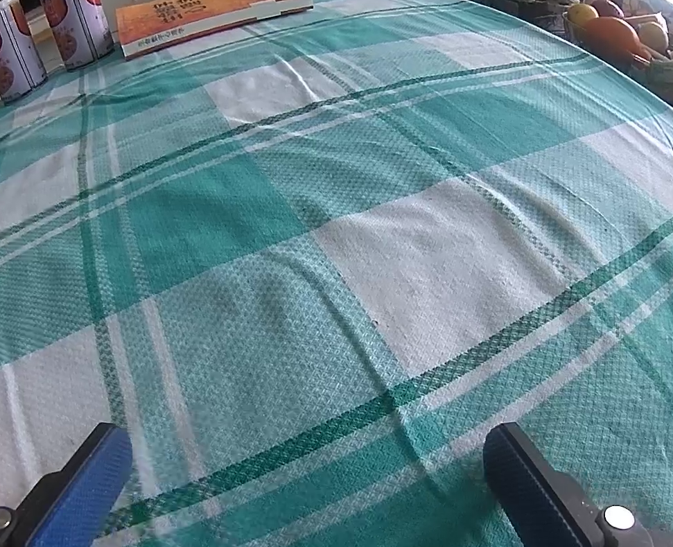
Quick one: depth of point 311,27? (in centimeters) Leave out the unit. 35.0
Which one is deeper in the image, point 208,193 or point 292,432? point 208,193
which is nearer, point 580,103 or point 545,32 point 580,103
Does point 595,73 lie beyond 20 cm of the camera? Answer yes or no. Yes.
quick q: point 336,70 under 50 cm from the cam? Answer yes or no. Yes.
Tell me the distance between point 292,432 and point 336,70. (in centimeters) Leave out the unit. 24.4
